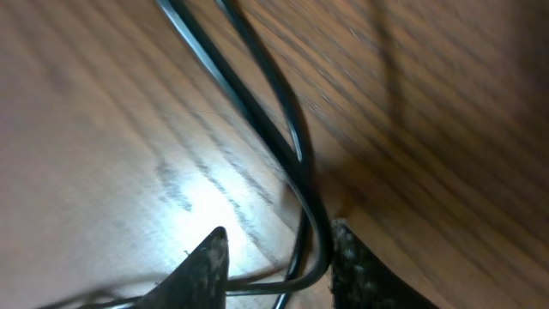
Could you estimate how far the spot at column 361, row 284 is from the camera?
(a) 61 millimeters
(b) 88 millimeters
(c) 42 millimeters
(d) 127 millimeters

a

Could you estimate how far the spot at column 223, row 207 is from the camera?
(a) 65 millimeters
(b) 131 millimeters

b

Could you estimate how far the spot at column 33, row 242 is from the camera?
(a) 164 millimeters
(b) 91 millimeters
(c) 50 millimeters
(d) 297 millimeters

a

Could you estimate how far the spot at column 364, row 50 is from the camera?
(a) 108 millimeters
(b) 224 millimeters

a

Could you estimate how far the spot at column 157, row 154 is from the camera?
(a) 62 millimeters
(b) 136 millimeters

b

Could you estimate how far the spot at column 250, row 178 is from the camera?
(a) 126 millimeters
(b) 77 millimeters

a

